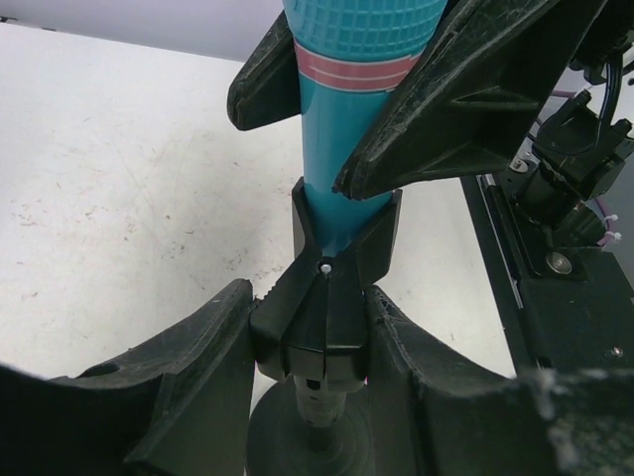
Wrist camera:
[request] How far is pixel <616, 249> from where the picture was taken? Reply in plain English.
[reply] Approximately 518 mm.
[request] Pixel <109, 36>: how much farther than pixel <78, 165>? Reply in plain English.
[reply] By about 207 mm.
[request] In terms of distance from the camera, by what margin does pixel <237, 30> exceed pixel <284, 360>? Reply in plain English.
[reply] Close to 536 mm.
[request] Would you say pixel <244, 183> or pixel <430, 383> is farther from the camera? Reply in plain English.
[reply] Pixel <244, 183> is the more distant one.
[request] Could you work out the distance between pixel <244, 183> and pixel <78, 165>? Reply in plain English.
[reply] My estimate is 173 mm.
